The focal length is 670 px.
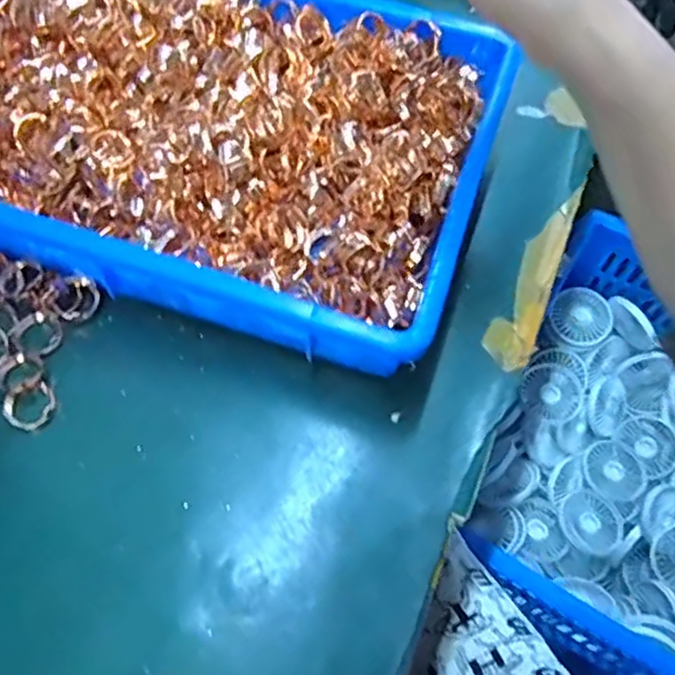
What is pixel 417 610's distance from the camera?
1.113ft

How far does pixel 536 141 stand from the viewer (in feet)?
1.640

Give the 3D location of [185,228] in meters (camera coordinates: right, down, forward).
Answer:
(-0.088, -0.062, 0.391)

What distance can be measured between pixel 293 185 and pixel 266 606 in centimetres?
25.2

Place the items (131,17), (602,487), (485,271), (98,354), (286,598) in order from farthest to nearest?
(602,487) > (485,271) > (131,17) > (98,354) > (286,598)

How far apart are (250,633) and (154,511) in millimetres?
84

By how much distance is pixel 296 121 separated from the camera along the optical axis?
1.409ft

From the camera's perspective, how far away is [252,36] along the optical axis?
449 millimetres

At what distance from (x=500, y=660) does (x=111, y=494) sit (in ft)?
1.094

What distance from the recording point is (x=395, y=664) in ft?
1.079

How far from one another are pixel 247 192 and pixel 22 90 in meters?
0.156

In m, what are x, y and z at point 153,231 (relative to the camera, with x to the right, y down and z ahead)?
(-0.109, -0.061, 0.400)

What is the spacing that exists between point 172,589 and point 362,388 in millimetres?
154

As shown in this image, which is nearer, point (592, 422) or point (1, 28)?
point (1, 28)

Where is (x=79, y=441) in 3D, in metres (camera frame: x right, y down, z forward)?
(-0.148, 0.060, 0.377)

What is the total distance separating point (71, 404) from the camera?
38.6 centimetres

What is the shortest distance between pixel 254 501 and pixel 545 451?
64.7 centimetres

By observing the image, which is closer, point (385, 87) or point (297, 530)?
point (297, 530)

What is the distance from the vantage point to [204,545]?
0.350 meters

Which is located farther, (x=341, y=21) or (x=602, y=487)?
(x=602, y=487)

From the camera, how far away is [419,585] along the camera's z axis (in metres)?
0.344

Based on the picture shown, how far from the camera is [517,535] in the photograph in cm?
84.8

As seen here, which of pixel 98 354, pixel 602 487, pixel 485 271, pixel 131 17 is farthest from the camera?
pixel 602 487
